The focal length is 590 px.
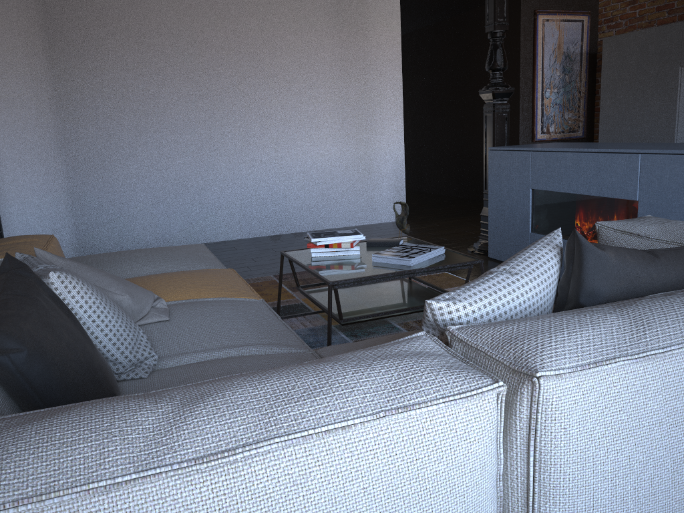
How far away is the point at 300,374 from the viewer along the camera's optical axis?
911mm

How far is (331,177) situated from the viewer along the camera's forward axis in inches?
244

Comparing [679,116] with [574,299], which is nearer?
[574,299]

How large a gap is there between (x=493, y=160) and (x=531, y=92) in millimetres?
3057

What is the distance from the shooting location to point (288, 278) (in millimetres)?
4211

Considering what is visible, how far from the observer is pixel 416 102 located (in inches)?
360

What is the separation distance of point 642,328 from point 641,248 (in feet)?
3.34

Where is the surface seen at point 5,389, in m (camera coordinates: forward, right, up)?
(1.18, -0.67, -0.26)

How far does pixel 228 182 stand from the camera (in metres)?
5.83

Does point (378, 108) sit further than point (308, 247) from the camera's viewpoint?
Yes

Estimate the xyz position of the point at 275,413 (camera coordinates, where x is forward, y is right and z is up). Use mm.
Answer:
(822, -92, -212)

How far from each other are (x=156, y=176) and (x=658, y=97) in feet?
15.8

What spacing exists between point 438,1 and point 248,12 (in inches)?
98.0

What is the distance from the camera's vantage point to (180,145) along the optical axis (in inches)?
221

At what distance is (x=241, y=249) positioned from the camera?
5.43 m

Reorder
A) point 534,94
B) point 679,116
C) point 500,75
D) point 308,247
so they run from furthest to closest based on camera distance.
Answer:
point 534,94 → point 679,116 → point 500,75 → point 308,247

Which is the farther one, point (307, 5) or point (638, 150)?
point (307, 5)

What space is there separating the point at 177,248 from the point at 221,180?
236 cm

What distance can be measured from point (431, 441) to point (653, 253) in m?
0.88

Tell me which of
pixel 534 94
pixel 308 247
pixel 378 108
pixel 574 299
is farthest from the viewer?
pixel 534 94

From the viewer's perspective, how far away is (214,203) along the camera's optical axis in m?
5.82

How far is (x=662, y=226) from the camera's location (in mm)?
1986

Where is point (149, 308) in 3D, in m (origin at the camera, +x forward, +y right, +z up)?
(2.02, -0.66, -0.17)
